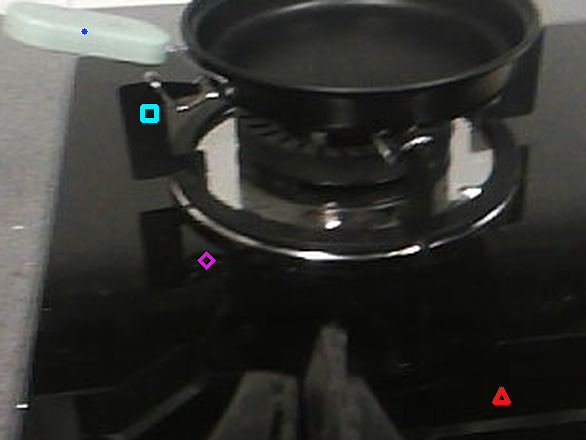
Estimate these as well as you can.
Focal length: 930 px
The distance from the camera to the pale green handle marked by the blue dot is thirty-six centimetres.
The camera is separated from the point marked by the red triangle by thirty-four centimetres.
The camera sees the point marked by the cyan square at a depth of forty-four centimetres.
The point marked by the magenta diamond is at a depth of forty-two centimetres.
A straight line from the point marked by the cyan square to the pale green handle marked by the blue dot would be eight centimetres long.
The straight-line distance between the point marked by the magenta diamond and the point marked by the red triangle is fifteen centimetres.
